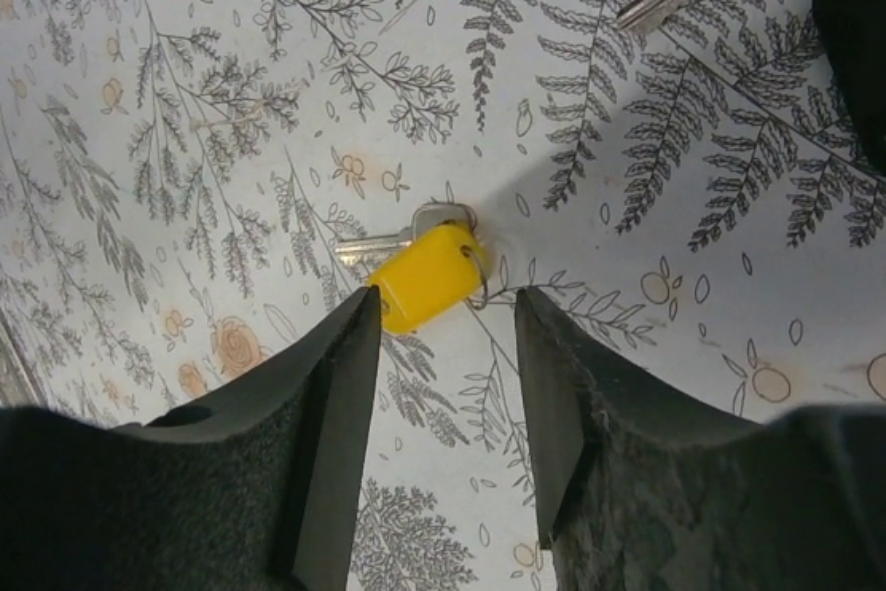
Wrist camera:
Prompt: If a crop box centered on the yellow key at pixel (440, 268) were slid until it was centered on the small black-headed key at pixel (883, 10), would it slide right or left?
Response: right

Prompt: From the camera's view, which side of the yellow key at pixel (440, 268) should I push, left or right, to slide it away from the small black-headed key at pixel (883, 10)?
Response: right

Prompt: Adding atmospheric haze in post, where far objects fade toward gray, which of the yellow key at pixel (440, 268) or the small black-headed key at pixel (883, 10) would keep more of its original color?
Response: the small black-headed key

